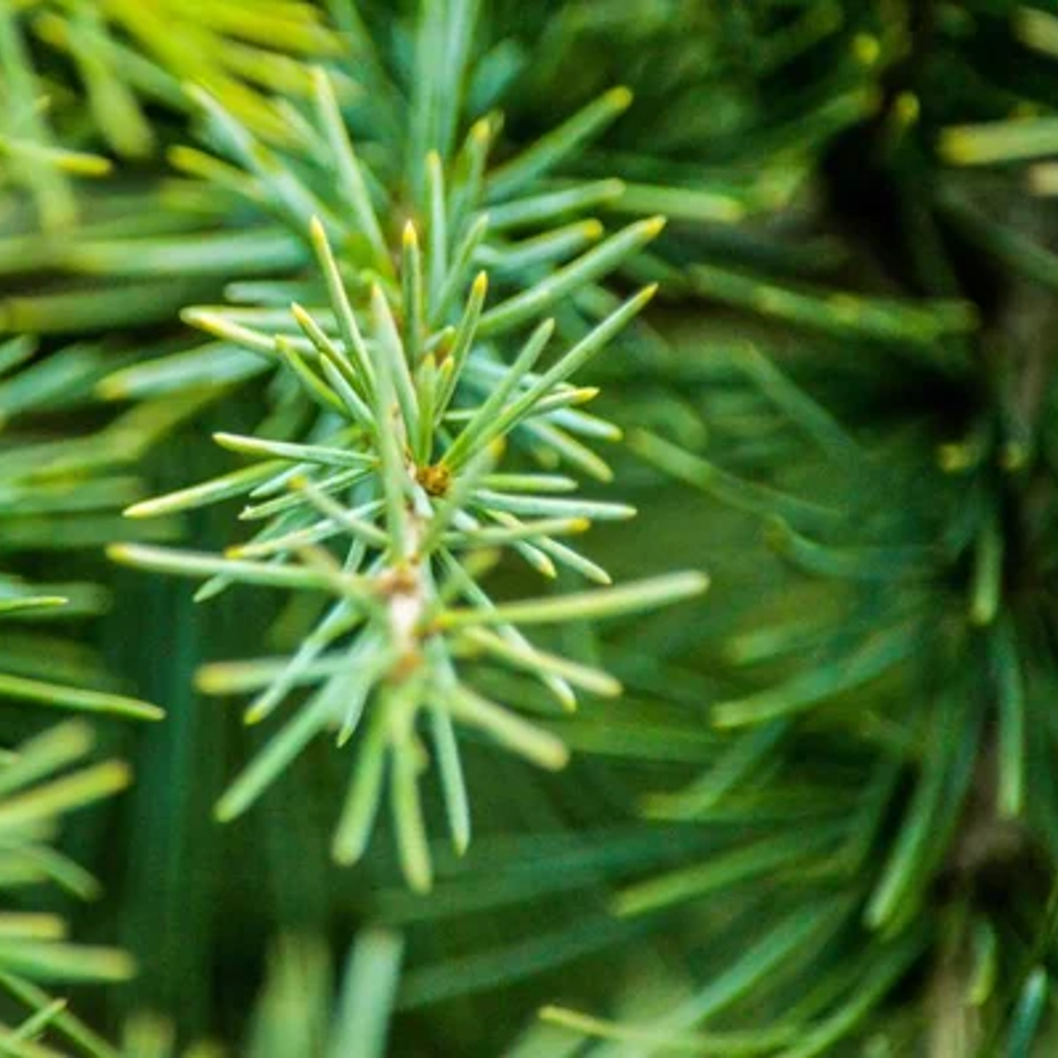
camera to the bright green sprig seen at (409, 539) distance pls
Answer in centimetres. Tell me briefly.
Roughly 21.0 cm.
whats closer to the camera the point at (385, 608) or the point at (945, 539)
Tell me briefly.
The point at (385, 608), it seems.
What depth would a depth sensor at the camera report for the point at (987, 523), in centimetres? Tell me briefly.
Depth: 28.5 cm.
